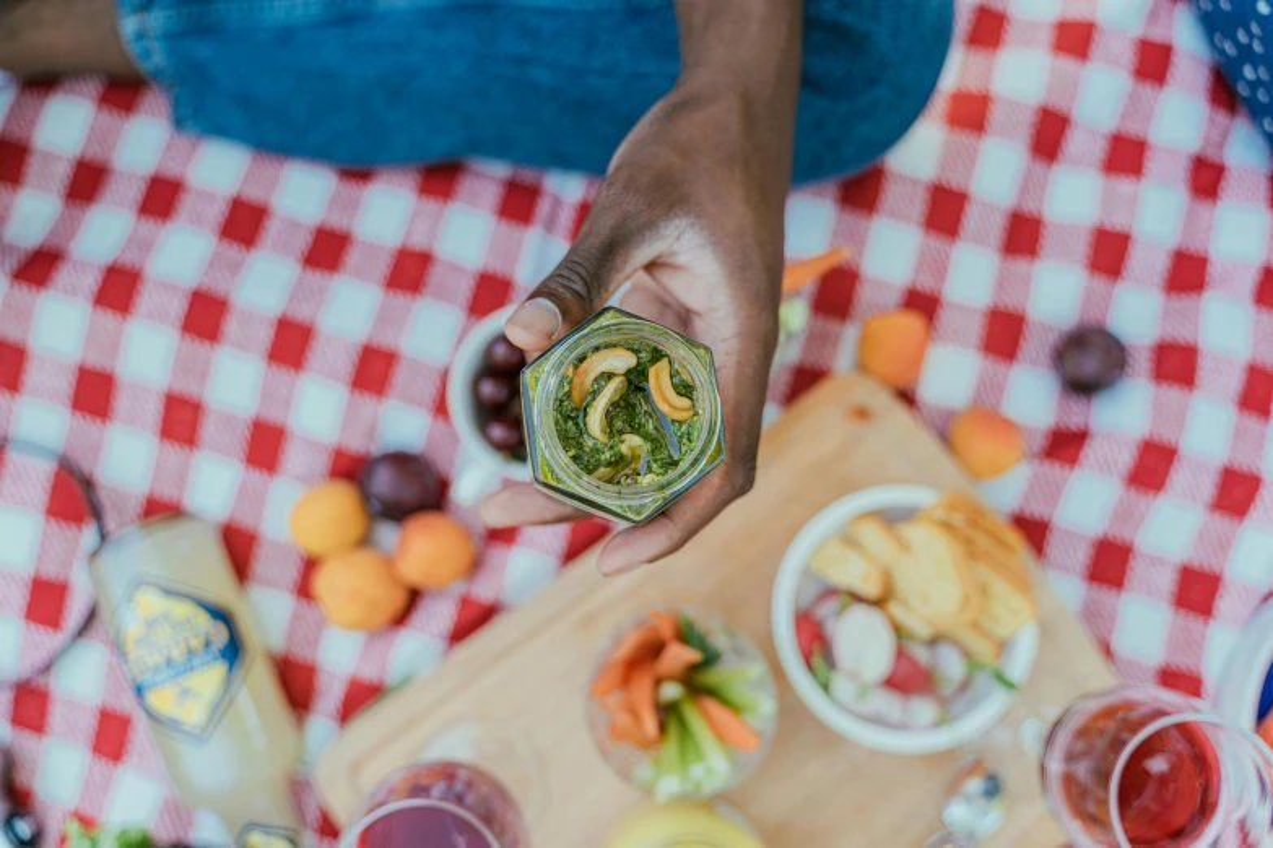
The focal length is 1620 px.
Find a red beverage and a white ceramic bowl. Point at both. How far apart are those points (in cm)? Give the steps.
Red beverage: pixel (1145, 778), depth ≈ 77.0 cm
White ceramic bowl: pixel (808, 587), depth ≈ 81.5 cm
Offset in the image plane ≈ 17.8 cm
Depth offset = 81.5 - 77.0 = 4.5 cm
Distance = √(offset in the image plane² + depth offset²) = √(17.8² + 4.5²) = 18.4 cm
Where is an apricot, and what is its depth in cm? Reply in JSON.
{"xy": [358, 590], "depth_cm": 83.6}
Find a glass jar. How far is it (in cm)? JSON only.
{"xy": [558, 384], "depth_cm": 61.7}
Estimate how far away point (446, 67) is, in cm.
82.6
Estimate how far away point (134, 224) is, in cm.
89.0
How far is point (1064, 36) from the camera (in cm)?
91.2
